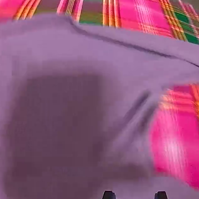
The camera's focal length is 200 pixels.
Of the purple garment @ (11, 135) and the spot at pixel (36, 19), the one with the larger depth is the spot at pixel (36, 19).
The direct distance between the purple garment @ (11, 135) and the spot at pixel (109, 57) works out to 0.136 meters.
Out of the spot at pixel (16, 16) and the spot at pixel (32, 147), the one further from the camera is the spot at pixel (16, 16).
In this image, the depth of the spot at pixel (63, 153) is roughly 0.166 meters.
